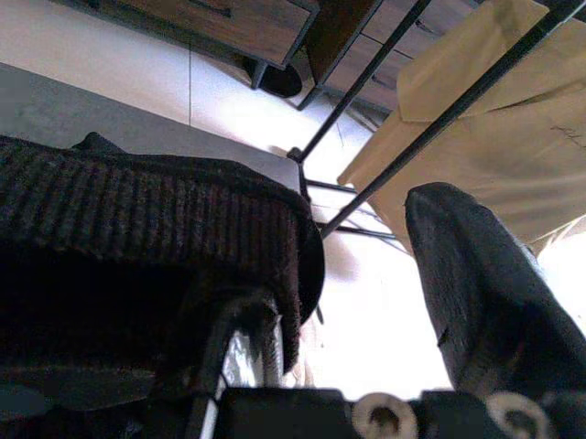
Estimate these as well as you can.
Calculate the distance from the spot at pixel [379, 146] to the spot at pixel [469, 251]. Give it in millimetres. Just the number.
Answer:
822
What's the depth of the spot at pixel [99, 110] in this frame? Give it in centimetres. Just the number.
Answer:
44.2
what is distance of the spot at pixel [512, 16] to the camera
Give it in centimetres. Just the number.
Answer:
60.7
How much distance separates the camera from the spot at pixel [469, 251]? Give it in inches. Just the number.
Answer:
2.5
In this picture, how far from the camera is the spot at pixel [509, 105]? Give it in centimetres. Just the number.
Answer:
65.2
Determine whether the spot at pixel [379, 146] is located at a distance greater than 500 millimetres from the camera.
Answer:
yep
